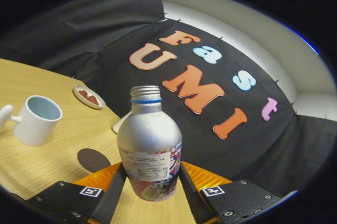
range to the bottle located at 149,145: 100 millimeters
the bottle located at 149,145 width, estimated: 58 millimeters
